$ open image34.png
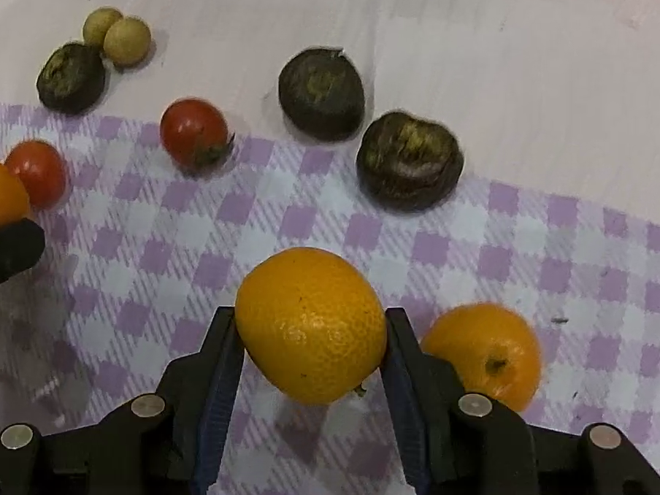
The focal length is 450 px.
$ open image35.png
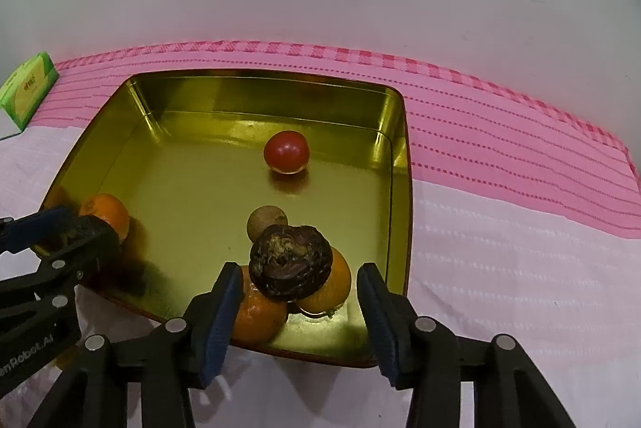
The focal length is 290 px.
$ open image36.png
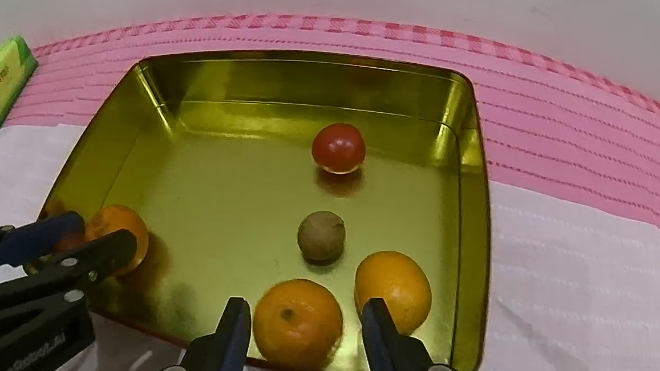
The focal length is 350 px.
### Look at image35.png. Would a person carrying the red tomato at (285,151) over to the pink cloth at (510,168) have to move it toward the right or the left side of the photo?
right

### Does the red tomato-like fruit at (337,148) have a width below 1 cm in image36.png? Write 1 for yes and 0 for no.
0

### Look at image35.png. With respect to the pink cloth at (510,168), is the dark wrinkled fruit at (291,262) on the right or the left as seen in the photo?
left

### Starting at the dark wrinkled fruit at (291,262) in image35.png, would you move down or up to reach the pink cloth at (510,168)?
up

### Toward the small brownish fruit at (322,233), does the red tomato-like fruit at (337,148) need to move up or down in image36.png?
down

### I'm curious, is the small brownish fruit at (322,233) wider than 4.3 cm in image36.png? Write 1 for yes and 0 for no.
0

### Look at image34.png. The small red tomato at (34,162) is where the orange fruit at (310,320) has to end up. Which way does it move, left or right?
left

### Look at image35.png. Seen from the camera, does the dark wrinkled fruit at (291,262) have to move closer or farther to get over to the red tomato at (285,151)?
farther

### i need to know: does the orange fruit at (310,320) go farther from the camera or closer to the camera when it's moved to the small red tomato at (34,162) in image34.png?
farther

